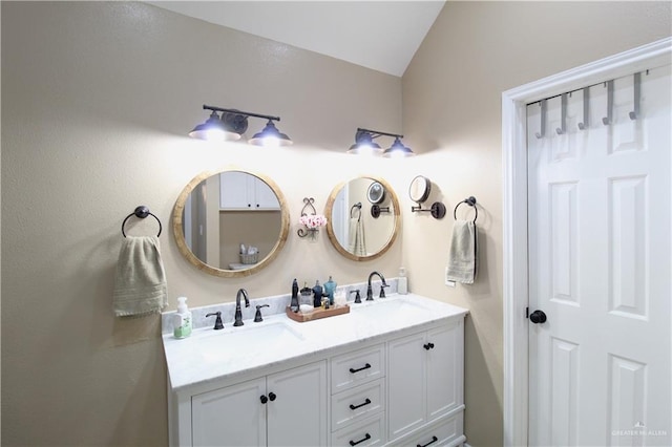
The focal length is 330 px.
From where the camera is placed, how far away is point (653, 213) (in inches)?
56.1

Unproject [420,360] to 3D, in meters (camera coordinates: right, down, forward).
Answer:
(0.48, 0.79, 1.91)

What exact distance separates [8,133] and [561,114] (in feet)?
8.46

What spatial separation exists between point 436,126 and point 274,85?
111 centimetres

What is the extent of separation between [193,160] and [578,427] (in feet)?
7.99

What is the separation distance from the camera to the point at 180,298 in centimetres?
173

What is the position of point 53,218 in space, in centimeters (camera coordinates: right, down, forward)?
(-128, -2, 151)

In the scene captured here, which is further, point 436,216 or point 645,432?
point 436,216

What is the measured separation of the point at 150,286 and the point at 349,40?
1.90m

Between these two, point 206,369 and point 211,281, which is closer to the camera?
point 206,369

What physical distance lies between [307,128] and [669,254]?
191 cm

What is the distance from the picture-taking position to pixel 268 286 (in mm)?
2033

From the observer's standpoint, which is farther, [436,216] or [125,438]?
[436,216]

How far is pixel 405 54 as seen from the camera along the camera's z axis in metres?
2.42

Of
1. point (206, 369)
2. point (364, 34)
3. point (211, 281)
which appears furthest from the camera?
point (364, 34)

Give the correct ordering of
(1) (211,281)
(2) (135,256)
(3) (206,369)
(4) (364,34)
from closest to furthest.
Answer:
(3) (206,369) < (2) (135,256) < (1) (211,281) < (4) (364,34)

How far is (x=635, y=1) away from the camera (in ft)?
4.56

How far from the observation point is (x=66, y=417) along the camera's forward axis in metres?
1.52

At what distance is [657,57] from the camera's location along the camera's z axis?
4.39 feet

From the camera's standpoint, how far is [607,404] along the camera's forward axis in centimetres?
158

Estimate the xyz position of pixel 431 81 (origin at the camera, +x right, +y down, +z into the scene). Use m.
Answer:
(0.66, -0.99, 2.32)

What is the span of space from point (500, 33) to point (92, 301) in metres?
2.56

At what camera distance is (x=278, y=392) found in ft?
4.78
